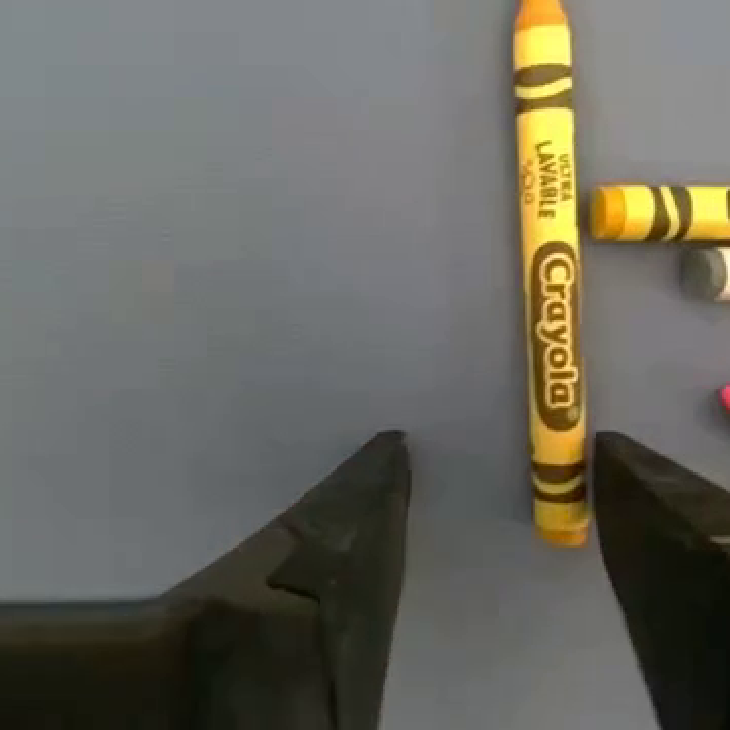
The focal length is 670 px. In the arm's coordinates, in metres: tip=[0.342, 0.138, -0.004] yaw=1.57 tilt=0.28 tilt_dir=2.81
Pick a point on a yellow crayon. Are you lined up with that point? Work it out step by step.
Yellow crayon: at (544, 71)
Where the gripper would land: (499, 478)
Error right in the image ≈ 0.004 m
Error up in the image ≈ 0.062 m
Image right, in the arm's axes = (cos(yaw), sin(yaw)) = (cos(1.57), sin(1.57)) = (0.001, 1.000)
Image up, in the arm's axes = (-sin(yaw), cos(yaw)) = (-1.000, 0.001)
Move = error right · image right + error up · image up = 0.004 · (0.001, 1.000) + 0.062 · (-1.000, 0.001) = (-0.062, 0.004) m
Target = tip + move = (0.342, 0.138) + (-0.062, 0.004) = (0.280, 0.142) m
Distance to move = √((-0.062)² + 0.004²) = 0.062 m
Lined up (within 0.02 m)? 0.062 ≥ 0.02, so no
